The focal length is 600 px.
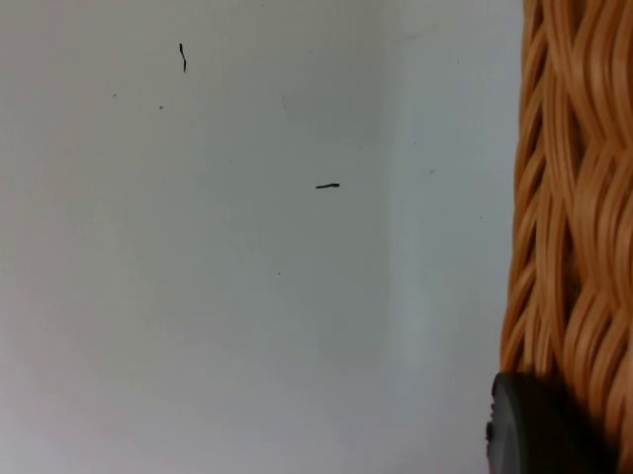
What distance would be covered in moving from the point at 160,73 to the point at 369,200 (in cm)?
13.4

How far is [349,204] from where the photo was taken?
0.352 metres

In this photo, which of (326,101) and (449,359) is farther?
(449,359)

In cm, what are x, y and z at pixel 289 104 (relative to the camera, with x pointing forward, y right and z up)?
(32.9, -1.7, 7.8)

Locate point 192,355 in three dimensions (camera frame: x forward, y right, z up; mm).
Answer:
(335, -70, -60)

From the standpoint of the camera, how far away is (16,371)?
30.5cm

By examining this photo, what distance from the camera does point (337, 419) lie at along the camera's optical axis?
37.3 cm

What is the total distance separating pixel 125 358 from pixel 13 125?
0.128m

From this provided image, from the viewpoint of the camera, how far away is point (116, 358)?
321 millimetres

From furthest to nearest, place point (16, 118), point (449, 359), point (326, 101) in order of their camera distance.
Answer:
point (449, 359) → point (326, 101) → point (16, 118)

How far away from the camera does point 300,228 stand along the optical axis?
1.129 feet

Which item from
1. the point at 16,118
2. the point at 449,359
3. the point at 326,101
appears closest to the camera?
the point at 16,118

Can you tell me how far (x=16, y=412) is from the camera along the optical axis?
30.9cm

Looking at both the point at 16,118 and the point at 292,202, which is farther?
the point at 292,202

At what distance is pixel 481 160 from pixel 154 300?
0.695 feet

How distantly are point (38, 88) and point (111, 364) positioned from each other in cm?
14.2

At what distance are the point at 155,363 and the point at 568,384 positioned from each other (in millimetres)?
248

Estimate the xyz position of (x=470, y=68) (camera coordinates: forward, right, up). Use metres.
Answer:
(0.364, 0.089, 0.107)

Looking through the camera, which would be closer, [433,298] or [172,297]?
[172,297]

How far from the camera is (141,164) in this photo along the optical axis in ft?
1.014

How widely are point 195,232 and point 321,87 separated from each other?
0.346ft

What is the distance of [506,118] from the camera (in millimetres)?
378

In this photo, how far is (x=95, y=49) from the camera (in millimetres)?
294
